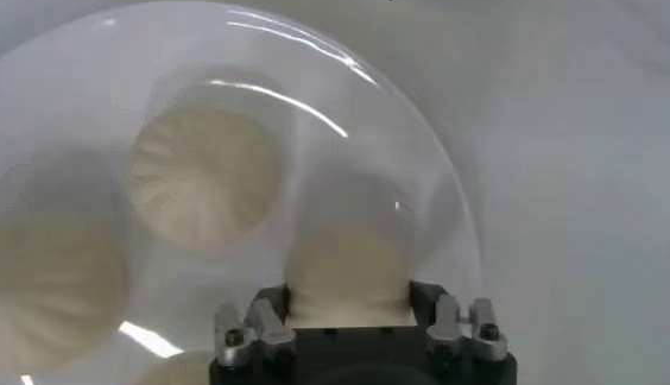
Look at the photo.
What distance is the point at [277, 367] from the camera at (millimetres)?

139 mm from the camera.

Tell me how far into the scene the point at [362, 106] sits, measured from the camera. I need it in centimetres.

About 24.1 cm from the camera.

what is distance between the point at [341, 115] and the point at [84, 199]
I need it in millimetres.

Straight line: 156 mm.

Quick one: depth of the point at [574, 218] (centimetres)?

Roughly 26.8 cm from the viewpoint.

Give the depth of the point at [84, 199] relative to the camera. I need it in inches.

Around 8.8 in.

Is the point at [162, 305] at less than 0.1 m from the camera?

No

